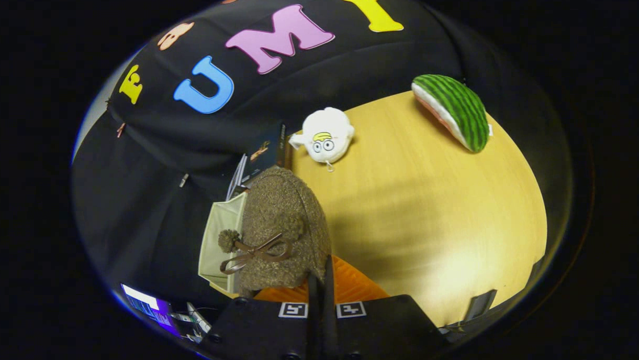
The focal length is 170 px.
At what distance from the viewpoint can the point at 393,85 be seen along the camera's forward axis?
0.610 m

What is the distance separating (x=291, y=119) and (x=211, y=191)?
85.6 centimetres

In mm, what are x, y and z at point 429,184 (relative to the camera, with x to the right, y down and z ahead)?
(236, 7, 315)

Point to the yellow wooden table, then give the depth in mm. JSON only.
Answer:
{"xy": [429, 213], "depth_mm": 285}

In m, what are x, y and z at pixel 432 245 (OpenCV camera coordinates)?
(0.210, 0.137, 0.247)

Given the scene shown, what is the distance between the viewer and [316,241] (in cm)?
12.2

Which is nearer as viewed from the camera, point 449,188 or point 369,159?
point 449,188

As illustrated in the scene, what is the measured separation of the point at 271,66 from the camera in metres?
0.542

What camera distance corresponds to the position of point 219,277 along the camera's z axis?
14.50 inches

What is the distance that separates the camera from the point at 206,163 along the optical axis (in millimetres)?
975

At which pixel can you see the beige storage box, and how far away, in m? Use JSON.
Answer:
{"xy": [209, 257], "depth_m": 0.379}

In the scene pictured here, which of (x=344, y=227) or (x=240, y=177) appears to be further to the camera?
(x=240, y=177)

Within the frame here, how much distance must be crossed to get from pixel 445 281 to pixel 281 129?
2.288 ft

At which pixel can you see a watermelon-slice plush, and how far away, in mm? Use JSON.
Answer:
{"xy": [455, 111], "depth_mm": 252}

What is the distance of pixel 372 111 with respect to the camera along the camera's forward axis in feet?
1.809

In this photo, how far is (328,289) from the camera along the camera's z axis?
8.3 cm

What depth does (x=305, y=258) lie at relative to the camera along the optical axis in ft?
0.356

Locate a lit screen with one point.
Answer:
(146, 305)

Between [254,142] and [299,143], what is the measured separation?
24.9 centimetres

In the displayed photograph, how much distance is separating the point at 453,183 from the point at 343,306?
0.355 m

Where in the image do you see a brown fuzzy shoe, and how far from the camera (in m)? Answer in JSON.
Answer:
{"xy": [282, 224], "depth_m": 0.123}

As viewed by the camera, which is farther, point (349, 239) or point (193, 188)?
point (193, 188)
